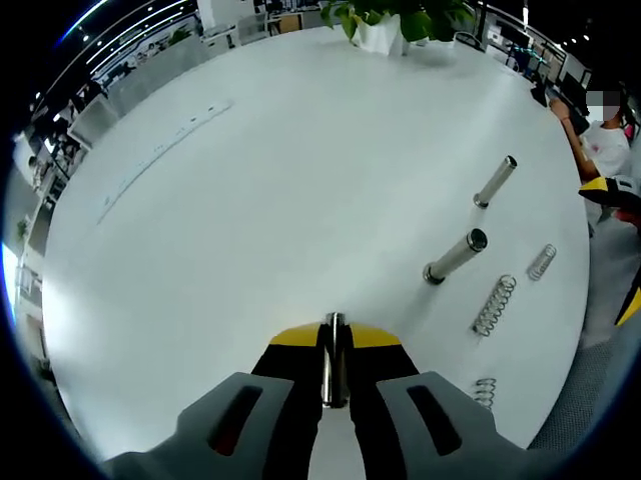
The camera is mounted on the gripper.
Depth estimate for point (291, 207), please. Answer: Around 16.7 cm.
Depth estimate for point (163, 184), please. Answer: Around 19.3 cm.
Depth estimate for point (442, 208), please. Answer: Around 16.2 cm.
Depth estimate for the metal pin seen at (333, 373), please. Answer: Around 10.3 cm.
